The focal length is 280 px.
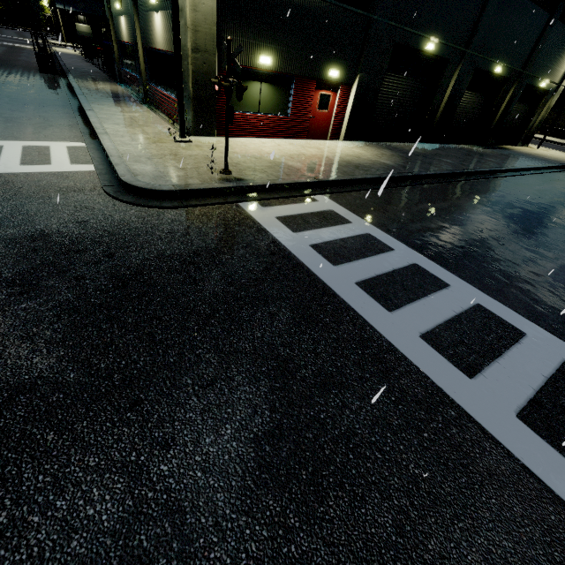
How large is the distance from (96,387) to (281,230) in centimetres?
451

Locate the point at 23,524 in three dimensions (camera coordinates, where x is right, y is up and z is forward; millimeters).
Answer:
(-1890, -1768, 2061)

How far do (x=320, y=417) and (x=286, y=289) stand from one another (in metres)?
2.17

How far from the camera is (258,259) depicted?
530 cm

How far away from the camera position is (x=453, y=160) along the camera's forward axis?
1539 centimetres

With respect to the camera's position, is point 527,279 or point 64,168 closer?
point 527,279

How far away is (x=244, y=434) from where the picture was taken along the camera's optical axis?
9.12 ft

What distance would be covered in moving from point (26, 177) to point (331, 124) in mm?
12814

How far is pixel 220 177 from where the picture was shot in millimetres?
7793

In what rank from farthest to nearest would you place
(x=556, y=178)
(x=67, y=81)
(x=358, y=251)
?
(x=67, y=81) → (x=556, y=178) → (x=358, y=251)

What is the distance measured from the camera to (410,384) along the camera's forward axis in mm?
3547

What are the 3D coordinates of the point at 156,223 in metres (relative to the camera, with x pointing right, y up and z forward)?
(-2.58, 1.20, 5.79)

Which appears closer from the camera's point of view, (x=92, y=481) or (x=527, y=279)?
(x=92, y=481)

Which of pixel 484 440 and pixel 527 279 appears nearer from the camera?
pixel 484 440

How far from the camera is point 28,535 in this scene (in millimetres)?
2021

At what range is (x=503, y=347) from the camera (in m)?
4.35

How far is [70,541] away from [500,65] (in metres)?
28.3

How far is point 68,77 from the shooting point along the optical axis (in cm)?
1880

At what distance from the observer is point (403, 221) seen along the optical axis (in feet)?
26.0

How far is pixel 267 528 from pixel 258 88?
44.8ft

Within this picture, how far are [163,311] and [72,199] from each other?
418 centimetres

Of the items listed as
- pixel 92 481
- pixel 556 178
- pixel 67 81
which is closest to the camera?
pixel 92 481

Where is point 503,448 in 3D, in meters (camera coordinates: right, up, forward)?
(2.39, -1.80, 3.06)
